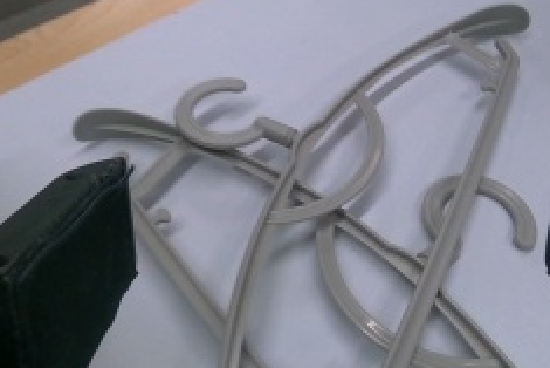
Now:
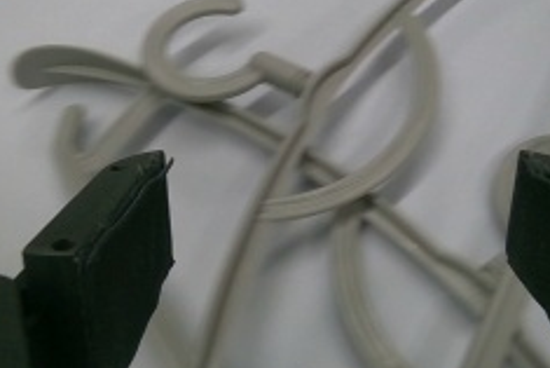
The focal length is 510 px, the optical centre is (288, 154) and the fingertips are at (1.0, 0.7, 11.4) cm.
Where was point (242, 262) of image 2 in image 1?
[256, 255]
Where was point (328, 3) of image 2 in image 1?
[305, 87]
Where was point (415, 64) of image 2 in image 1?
[368, 127]
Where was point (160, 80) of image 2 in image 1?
[189, 134]
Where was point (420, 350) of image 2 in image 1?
[380, 309]
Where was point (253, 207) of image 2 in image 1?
[262, 218]
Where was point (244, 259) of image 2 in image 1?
[257, 253]
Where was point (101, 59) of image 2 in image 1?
[144, 120]
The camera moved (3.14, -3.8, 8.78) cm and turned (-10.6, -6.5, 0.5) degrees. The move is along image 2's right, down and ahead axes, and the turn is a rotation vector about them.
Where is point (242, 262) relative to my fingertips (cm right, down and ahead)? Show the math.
In image 1: (256, 255)
Lens distortion: small
Corrected for the turn = (256, 255) rotated by (10.6, 6.5, -0.5) degrees = (315, 159)
Disparity in y = 159 - 262 = -103 px
Pixels from centre = 159 - 154 = 5 px
Depth = (focal length × move down - pixels from centre × move ahead) / disparity = (510 × (-3.8) - 5 × 8.78) / (-103) = (-1938 - 43.9) / (-103) = -1981.9 / (-103) = 19.2 cm
Right of the camera = (x - centre x) × depth / focal length = (242 - 288) × 19.2 / 510 = -1.7 cm
Down from the camera = (y - centre y) × depth / focal length = (262 - 154) × 19.2 / 510 = 4.1 cm
Offset = (right, down, depth) - fingertips = (-1.7, 4.1, 19.2) - (1.0, 0.7, 11.4) = (-2.7, 3.4, 7.8) cm
Between the fingers? no
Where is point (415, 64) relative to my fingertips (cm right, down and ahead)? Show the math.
In image 1: (368, 127)
Lens distortion: small
Corrected for the turn = (368, 127) rotated by (10.6, 6.5, -0.5) degrees = (431, 27)
Disparity in y = 27 - 64 = -37 px
Pixels from centre = 27 - 154 = -127 px
Depth = (focal length × move down - pixels from centre × move ahead) / disparity = (510 × (-3.8) - (-127) × 8.78) / (-37) = (-1938 - (-1115.06)) / (-37) = -822.94 / (-37) = 22.2 cm
Right of the camera = (x - centre x) × depth / focal length = (415 - 288) × 22.2 / 510 = 5.5 cm
Down from the camera = (y - centre y) × depth / focal length = (64 - 154) × 22.2 / 510 = -3.9 cm
Offset = (right, down, depth) - fingertips = (5.5, -3.9, 22.2) - (1.0, 0.7, 11.4) = (4.5, -4.6, 10.8) cm
Between the fingers? no
